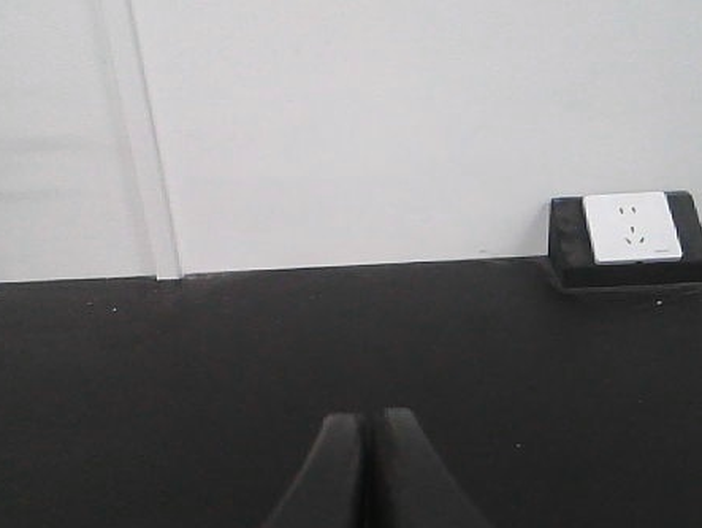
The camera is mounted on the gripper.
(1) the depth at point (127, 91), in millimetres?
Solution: 817
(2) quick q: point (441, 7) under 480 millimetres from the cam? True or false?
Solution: False
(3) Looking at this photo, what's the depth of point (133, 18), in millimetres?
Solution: 788
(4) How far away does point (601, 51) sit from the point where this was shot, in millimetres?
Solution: 784
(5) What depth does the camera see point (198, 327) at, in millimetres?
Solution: 773
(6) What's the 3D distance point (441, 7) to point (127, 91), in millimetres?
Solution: 332
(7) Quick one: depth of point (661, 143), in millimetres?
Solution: 820
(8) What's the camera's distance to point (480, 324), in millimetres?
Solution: 736
